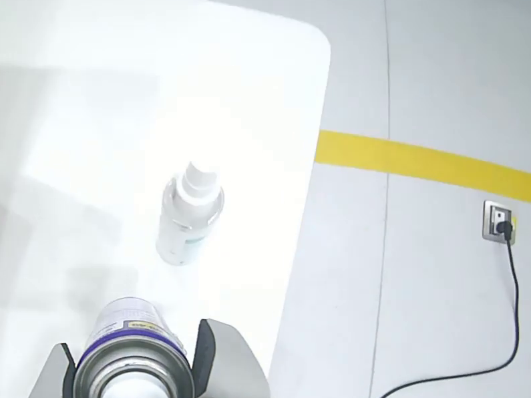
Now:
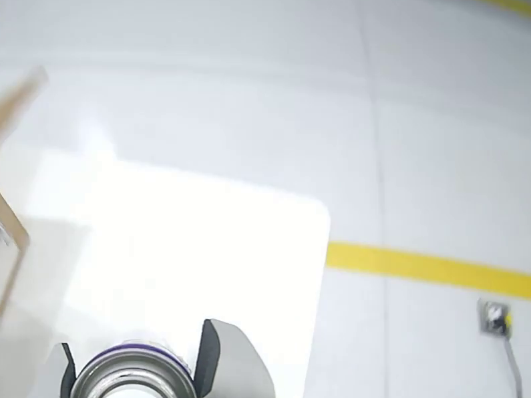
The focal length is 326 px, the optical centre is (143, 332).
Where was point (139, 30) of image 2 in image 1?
out of view
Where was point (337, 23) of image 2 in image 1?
out of view
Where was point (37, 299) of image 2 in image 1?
out of view
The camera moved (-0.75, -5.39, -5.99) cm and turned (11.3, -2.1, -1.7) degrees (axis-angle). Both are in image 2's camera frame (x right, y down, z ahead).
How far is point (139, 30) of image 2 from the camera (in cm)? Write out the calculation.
In image 1: out of view, so can't triangulate
Depth by eye: about 127.3 cm
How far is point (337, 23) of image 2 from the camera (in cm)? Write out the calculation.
In image 1: out of view, so can't triangulate
Depth by eye: about 124.2 cm
